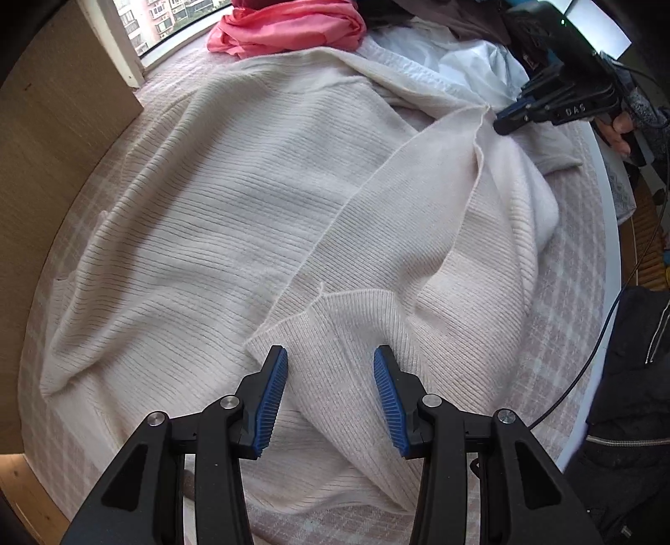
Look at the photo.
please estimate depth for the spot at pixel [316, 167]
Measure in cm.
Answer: Roughly 16.8 cm.
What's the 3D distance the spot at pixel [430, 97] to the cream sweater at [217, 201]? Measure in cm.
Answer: Roughly 21.2 cm.
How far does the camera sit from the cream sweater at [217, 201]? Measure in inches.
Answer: Roughly 6.3 in.
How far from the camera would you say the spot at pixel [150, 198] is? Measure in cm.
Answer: Roughly 15.6 cm.
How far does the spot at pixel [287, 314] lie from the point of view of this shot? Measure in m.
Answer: Roughly 0.139 m.
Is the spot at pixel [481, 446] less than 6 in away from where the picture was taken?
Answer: Yep.
